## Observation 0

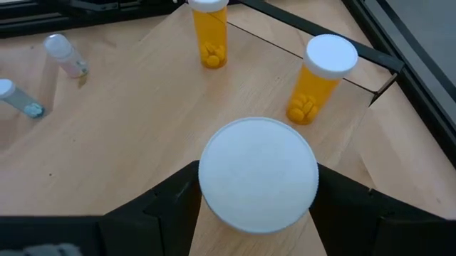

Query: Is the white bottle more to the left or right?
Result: left
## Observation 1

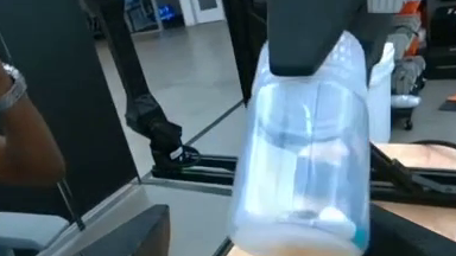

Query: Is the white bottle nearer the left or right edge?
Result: right
